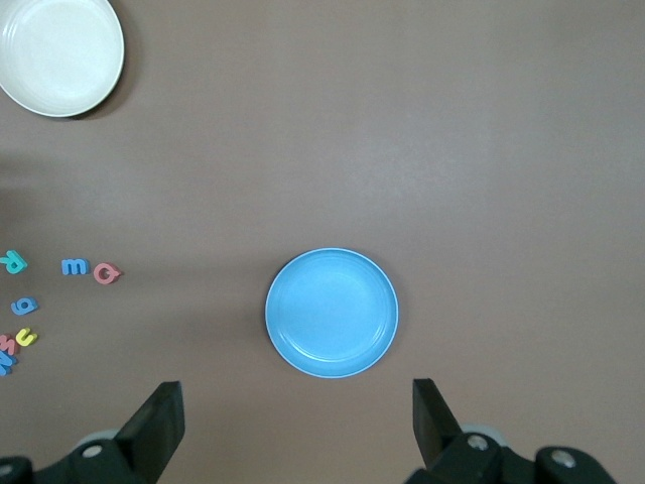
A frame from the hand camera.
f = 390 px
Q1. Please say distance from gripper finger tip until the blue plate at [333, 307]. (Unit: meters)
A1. About 0.431 meters

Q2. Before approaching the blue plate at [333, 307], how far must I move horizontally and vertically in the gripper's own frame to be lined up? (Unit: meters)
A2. 0.027 meters to the right, 0.086 meters down

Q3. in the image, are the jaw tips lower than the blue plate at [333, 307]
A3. Yes

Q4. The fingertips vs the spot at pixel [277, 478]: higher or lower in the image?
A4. Higher

